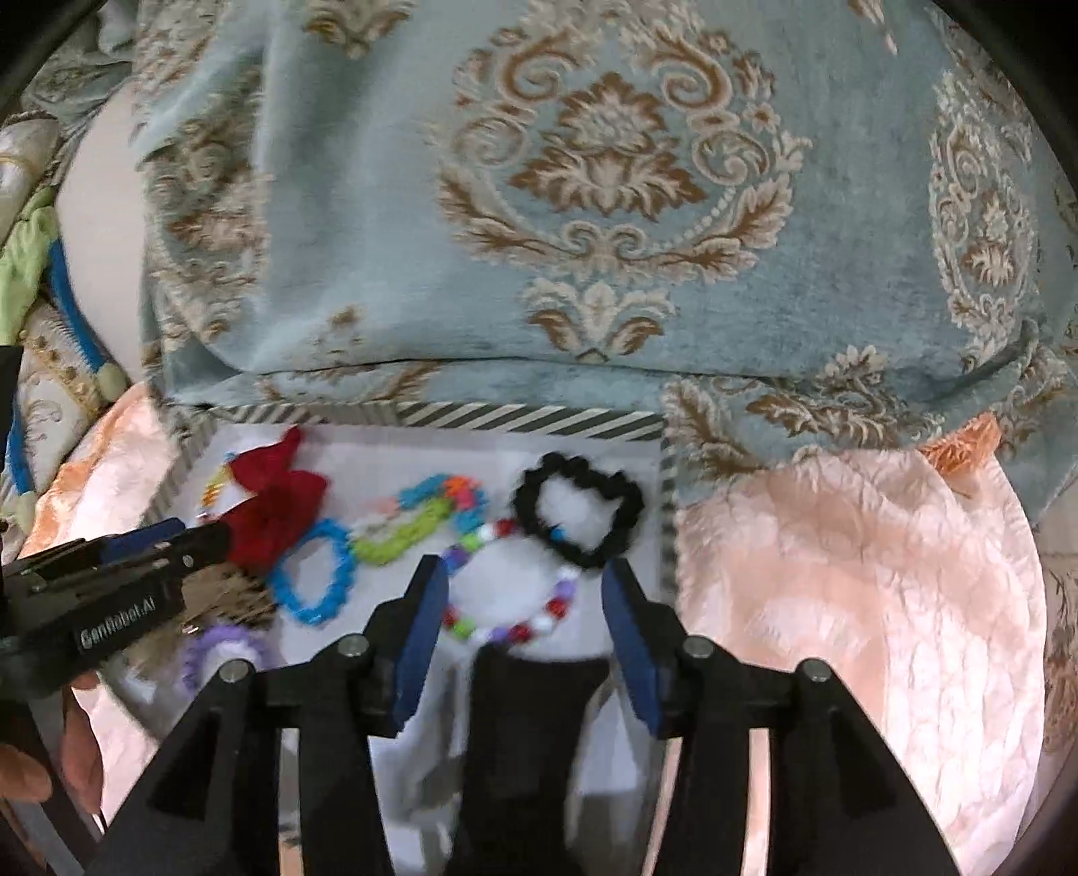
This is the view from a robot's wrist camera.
Prompt: camera frame is x right, y down, z forward. where is the black scrunchie, in inches?
Response: (1.1, 0.2, 8.3)

Prompt: With the camera at the origin and axes x right, y down, z forward, what are the coordinates of the red bow in inches?
Response: (-5.4, 1.3, 7.8)

